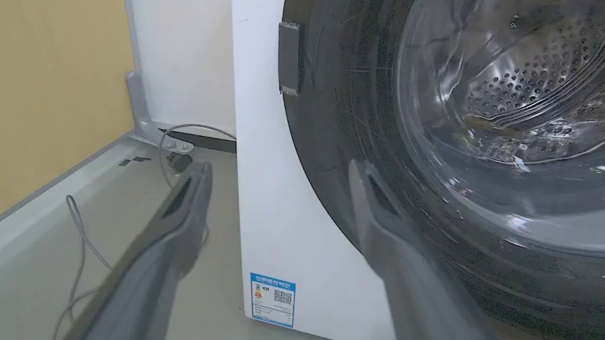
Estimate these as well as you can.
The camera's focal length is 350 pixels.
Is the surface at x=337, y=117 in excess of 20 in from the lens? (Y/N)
N
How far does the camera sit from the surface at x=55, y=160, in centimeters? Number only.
76.4
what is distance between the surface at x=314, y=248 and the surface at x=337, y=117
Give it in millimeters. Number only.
197
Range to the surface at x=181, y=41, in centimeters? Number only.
89.1
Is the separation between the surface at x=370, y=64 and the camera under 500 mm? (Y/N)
Y
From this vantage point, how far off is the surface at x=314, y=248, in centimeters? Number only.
44.7
